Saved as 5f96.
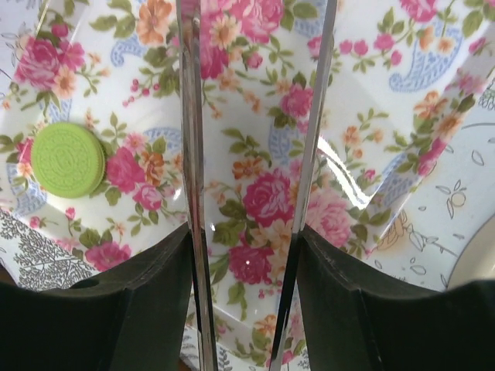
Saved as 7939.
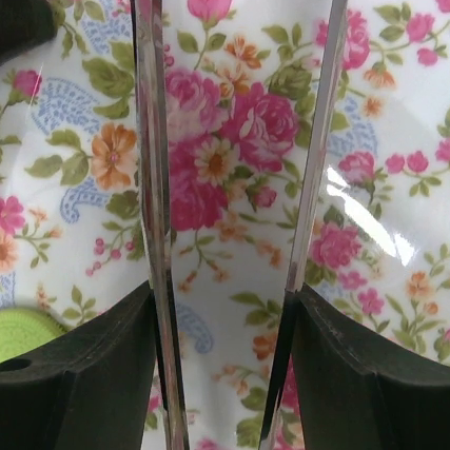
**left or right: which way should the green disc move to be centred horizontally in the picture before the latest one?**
right

